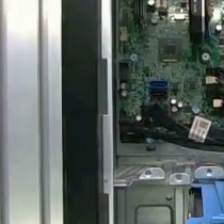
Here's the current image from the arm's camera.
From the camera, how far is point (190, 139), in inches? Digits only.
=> 12.7
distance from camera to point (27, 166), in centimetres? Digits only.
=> 43.0
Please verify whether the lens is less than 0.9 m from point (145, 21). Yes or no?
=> Yes.
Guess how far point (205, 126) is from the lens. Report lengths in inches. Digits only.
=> 12.2
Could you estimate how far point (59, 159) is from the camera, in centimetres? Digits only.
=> 42.5
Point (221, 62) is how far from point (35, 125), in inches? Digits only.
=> 7.4
